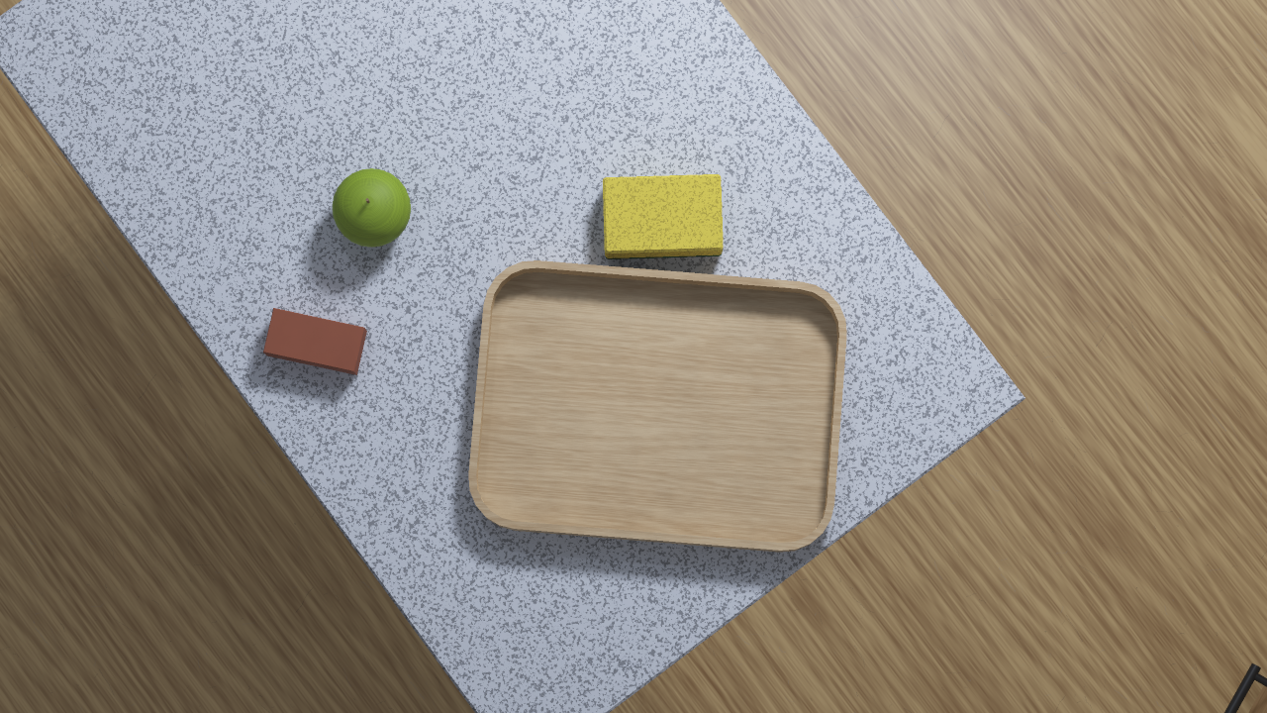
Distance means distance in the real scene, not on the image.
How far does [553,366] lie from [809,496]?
0.786 feet

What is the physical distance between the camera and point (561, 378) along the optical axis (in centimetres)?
250.2

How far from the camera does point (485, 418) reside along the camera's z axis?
2.50m

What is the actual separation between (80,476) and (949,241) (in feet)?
3.21

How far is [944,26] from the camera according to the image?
10.781 ft

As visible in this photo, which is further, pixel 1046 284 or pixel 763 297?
pixel 1046 284

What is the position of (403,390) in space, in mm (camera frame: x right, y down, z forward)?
(-193, 29, 2504)

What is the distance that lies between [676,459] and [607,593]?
12.5cm

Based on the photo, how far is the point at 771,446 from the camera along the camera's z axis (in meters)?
2.50

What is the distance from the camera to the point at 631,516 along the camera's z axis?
2.49 metres

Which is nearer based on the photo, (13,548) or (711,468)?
(711,468)

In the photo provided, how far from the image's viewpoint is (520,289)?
98.86 inches

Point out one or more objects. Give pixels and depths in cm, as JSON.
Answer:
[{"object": "tray", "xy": [658, 406], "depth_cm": 249.9}, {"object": "block", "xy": [315, 341], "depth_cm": 248.3}]

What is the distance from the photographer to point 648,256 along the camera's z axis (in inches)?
98.74

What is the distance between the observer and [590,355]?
250.4 cm

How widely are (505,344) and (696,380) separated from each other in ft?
0.54

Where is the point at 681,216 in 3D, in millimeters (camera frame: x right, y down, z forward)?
(40, -117, 2484)
